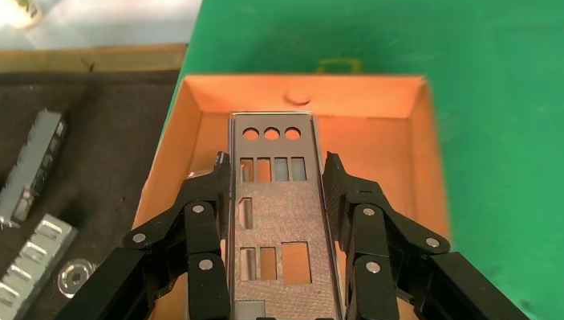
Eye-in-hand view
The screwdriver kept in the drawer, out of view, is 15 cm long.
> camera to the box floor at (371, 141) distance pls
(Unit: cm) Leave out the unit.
28.4
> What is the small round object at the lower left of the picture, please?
A silvery metal ring
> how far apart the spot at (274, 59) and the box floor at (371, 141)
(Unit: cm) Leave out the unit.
12.9
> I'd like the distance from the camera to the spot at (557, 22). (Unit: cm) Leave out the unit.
32.4
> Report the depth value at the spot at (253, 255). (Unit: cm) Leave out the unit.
13.8
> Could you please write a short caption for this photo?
A black gripper holds a flat metal plate with cut-outs above an open orange box.
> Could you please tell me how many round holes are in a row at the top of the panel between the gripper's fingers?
There are three round holes.
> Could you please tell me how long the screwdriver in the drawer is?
15 cm
